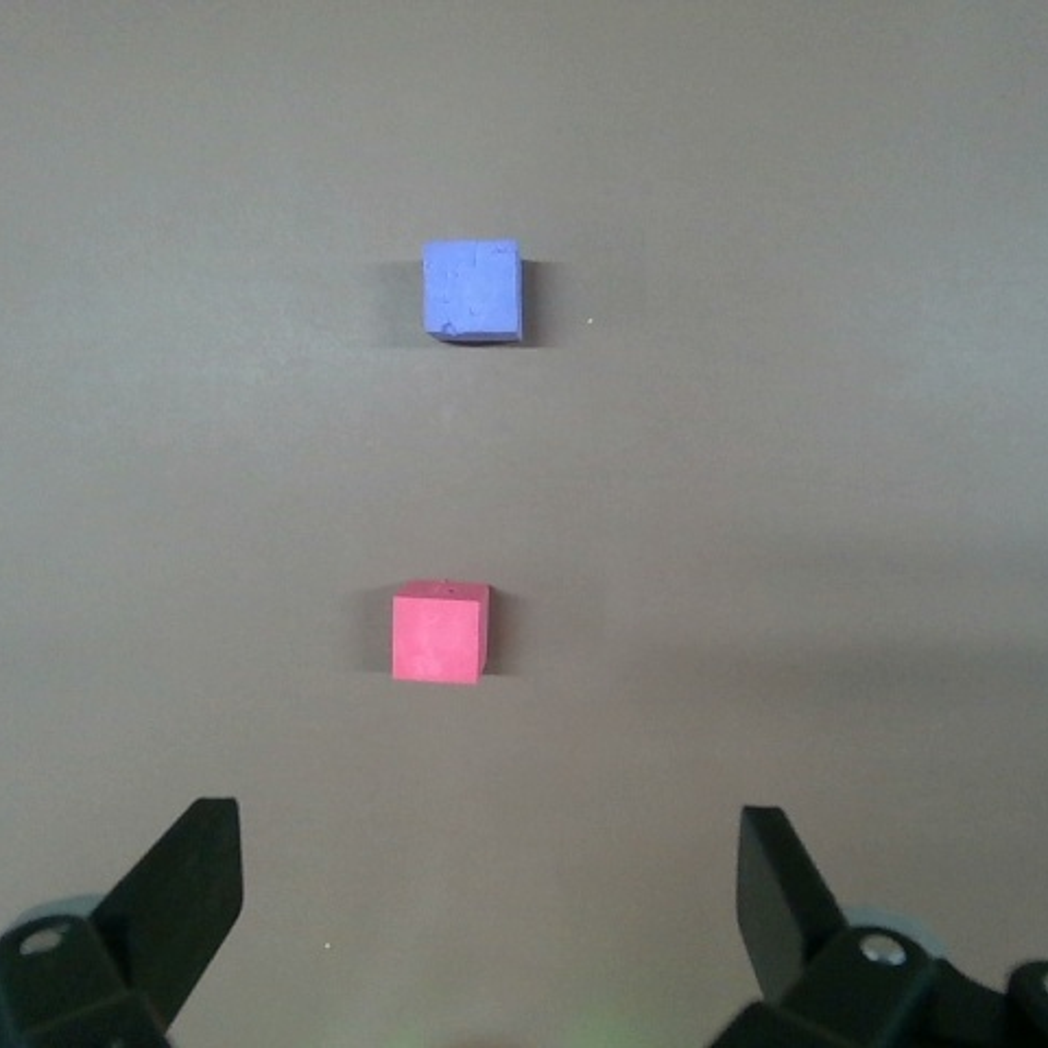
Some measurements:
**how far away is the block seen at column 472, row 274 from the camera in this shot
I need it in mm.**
Approximately 552 millimeters.

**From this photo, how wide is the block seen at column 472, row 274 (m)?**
Approximately 0.063 meters.

